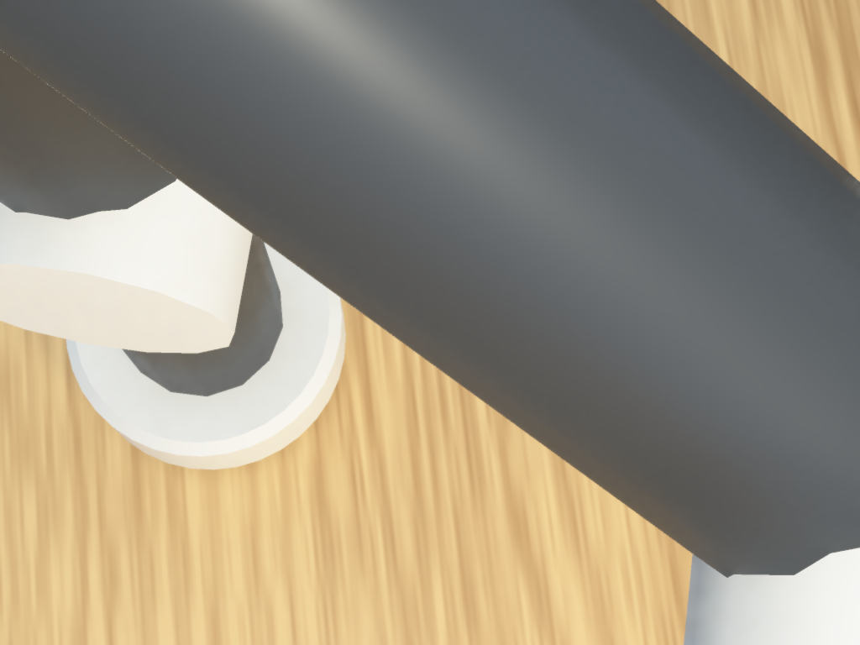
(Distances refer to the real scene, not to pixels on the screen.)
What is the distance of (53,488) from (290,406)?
0.096 m

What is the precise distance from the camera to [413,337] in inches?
7.53

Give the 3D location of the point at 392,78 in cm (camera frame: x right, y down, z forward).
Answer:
(-0.4, -2.7, 16.6)

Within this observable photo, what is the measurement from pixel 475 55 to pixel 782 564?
0.082m

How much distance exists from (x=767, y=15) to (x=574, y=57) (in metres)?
0.441

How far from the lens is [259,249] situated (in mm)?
449

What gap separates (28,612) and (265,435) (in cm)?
10.7

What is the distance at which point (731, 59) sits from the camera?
58.5 cm

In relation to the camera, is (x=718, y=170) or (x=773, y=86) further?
(x=773, y=86)

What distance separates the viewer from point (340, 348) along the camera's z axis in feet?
1.740

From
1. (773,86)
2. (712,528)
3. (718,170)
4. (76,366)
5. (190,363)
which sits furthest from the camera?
(773,86)

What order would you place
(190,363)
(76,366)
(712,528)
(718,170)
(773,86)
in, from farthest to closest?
(773,86) → (76,366) → (190,363) → (712,528) → (718,170)

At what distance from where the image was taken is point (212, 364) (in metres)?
0.479

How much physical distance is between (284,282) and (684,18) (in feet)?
0.634

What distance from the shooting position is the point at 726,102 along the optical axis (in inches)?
7.35

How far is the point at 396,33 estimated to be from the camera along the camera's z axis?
165 millimetres

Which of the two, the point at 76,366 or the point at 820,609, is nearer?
the point at 820,609

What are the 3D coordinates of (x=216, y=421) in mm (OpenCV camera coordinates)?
(-72, 33, 511)

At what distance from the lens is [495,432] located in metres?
0.546

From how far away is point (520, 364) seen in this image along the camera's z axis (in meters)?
0.186

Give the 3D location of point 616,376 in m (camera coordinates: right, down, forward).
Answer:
(0.023, 0.007, 0.185)

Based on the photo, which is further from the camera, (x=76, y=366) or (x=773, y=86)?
(x=773, y=86)

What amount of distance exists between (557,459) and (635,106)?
0.375m
